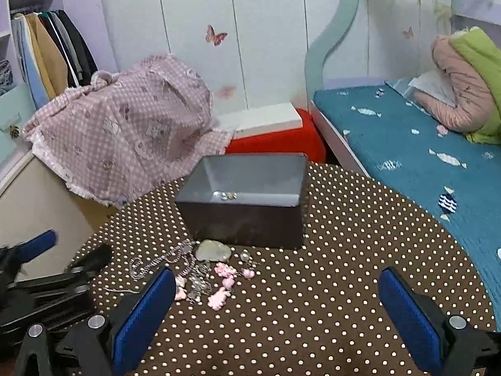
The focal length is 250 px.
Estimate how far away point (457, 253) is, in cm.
23.9
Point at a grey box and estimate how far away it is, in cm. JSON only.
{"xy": [223, 206], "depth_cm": 25.8}
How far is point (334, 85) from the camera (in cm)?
146.0
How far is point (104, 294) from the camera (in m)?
0.252
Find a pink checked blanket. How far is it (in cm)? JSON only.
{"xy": [127, 133], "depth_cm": 72.9}
